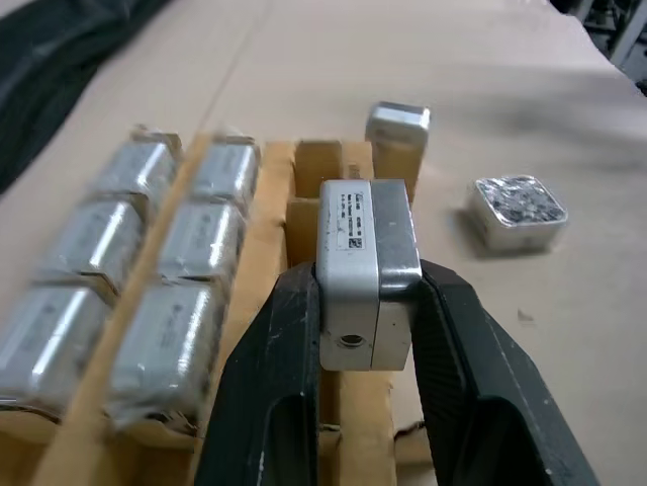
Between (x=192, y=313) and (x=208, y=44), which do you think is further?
(x=208, y=44)

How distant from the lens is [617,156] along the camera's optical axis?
0.971 ft

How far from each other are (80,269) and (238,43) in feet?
1.14

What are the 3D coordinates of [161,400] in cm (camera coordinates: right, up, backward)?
(-4.7, -4.6, -11.6)

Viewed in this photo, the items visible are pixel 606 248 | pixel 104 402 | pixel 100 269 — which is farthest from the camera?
pixel 606 248

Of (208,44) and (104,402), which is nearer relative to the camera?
(104,402)

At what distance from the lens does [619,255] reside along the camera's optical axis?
0.741 feet

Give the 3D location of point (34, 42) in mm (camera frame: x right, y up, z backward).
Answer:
(-218, 153, -299)

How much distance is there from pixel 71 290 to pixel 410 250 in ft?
0.41

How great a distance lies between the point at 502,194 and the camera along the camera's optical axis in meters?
0.23

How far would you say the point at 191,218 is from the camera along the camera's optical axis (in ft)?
0.54

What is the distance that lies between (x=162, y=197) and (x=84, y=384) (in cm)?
9.3

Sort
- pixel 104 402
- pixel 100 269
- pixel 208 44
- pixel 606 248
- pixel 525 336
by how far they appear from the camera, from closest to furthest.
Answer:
pixel 104 402, pixel 100 269, pixel 525 336, pixel 606 248, pixel 208 44

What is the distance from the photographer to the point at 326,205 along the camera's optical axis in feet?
0.33

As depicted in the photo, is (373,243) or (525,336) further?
(525,336)

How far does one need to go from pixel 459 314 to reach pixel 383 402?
0.06 meters

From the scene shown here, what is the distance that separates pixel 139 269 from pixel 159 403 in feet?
0.21

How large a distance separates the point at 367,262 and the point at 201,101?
0.963 feet

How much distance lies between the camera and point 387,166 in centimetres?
21.7

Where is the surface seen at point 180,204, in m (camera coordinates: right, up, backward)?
(-0.061, 0.017, -0.171)

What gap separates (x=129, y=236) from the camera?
0.17 m

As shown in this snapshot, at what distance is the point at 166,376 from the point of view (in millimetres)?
119

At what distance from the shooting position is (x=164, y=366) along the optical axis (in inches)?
4.75
